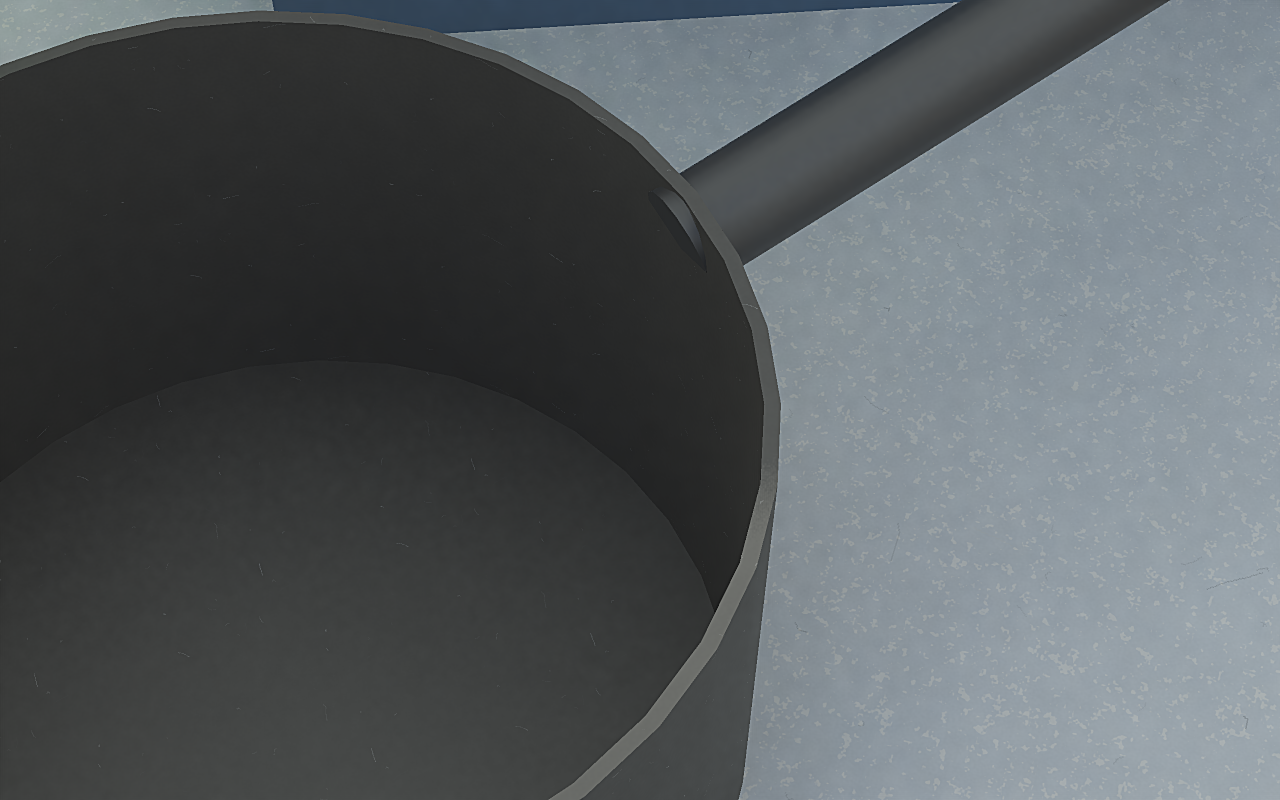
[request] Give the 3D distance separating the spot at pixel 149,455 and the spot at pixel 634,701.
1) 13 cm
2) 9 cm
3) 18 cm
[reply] 1
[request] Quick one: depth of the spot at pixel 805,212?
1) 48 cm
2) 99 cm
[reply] 1
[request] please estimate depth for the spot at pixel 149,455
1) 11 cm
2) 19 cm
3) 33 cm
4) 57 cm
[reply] 4
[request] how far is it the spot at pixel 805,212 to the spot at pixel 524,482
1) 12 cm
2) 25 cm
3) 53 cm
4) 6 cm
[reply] 1
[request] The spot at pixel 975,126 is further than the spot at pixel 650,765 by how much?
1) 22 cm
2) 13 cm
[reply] 1
